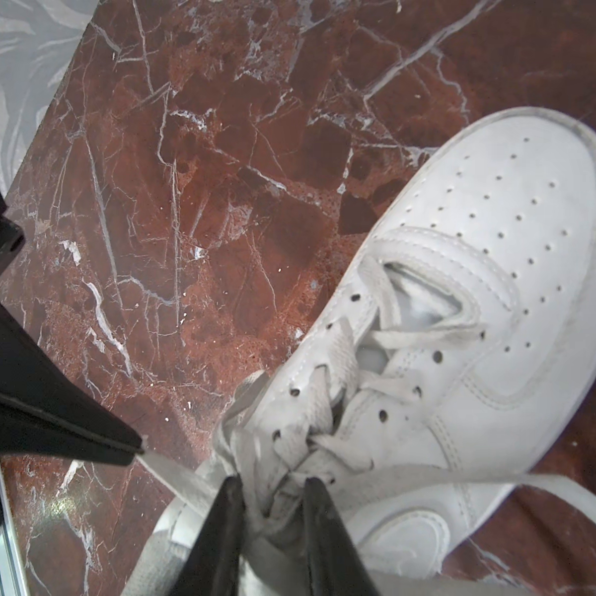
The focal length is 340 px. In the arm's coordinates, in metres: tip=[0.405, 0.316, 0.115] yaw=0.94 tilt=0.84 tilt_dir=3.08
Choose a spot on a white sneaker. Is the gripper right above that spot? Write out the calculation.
White sneaker: pixel (428, 390)
Where the gripper would land: (265, 492)
Offset right in the image ≈ 0.041 m
Offset up in the image ≈ 0.026 m
Image right, in the arm's axes = (cos(yaw), sin(yaw)) = (cos(0.94), sin(0.94)) = (0.590, 0.808)
Image up, in the arm's axes = (-sin(yaw), cos(yaw)) = (-0.808, 0.590)
Move = offset right × image right + offset up × image up = 0.041 × (0.590, 0.808) + 0.026 × (-0.808, 0.590) = (0.003, 0.048) m
Goal = tip + move = (0.405, 0.316) + (0.003, 0.048) = (0.408, 0.364) m
Distance to move = √(0.003² + 0.048²) = 0.048 m
Lined up (within 0.02 m)? 0.048 ≥ 0.02, so no
